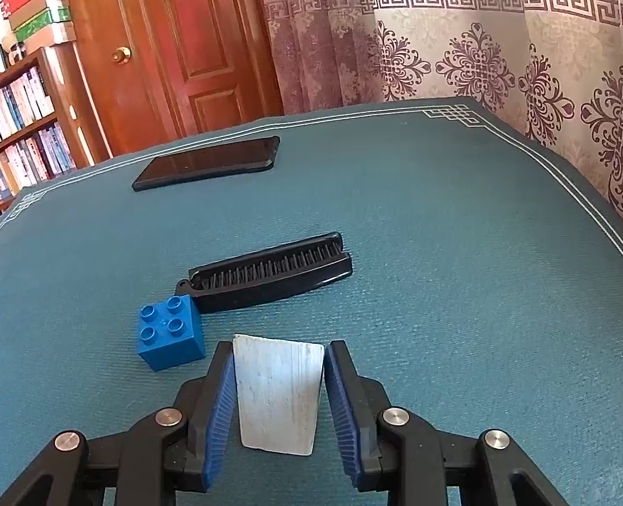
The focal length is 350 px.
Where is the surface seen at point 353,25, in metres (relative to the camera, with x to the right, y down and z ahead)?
(0.097, -0.466, 0.590)

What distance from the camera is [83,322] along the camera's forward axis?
193 millimetres

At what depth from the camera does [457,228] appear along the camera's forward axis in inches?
8.54

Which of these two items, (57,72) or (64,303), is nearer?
(64,303)

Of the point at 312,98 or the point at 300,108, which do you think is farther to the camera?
the point at 300,108

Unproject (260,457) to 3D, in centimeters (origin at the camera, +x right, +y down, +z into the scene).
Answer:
(-1.9, 8.4, 12.2)

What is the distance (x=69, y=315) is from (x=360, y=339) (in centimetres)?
20.2

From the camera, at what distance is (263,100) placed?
1.192 meters

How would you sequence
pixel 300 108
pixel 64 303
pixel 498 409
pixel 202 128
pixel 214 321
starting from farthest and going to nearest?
pixel 202 128 → pixel 300 108 → pixel 64 303 → pixel 214 321 → pixel 498 409

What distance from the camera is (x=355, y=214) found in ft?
0.805

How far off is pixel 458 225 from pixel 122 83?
1323 mm

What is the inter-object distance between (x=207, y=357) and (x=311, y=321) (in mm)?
57

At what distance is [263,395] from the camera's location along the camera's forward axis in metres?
0.113

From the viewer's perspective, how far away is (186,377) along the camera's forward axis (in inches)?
6.16

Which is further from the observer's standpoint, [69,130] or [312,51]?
[69,130]

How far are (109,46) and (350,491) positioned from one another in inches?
56.35

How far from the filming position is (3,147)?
36.92 inches

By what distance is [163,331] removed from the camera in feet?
0.520

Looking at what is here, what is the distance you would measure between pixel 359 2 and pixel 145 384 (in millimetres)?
734

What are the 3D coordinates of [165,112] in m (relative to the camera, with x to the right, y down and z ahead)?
(-0.548, -0.546, 1.152)

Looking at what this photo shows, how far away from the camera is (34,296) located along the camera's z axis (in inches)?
8.75

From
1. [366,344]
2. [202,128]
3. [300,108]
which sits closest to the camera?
[366,344]

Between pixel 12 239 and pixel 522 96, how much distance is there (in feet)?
2.251
